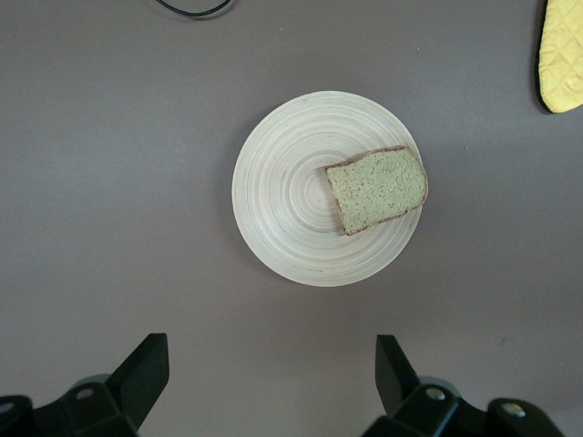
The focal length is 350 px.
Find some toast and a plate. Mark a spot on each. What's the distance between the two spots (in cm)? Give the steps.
Toast: pixel (375, 188), depth ≈ 55.5 cm
Plate: pixel (281, 192), depth ≈ 57.1 cm
Difference across the image ≈ 14.8 cm
Depth difference = 57.1 - 55.5 = 1.6 cm
Straight-line distance = sqrt(difference across the image^2 + depth difference^2) = sqrt(14.8^2 + 1.6^2) = 14.9 cm
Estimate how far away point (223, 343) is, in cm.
61.4
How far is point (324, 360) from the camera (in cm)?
64.1
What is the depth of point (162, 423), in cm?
62.8
